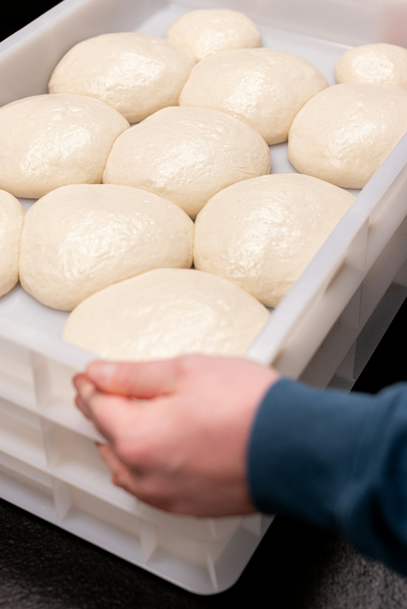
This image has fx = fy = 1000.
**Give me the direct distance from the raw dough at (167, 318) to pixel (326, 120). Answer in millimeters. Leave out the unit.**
288

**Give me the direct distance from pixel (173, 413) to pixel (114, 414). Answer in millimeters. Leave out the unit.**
36

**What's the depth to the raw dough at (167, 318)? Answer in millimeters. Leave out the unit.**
637

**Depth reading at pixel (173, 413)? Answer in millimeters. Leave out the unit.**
515

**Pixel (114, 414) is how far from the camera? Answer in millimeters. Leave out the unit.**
532

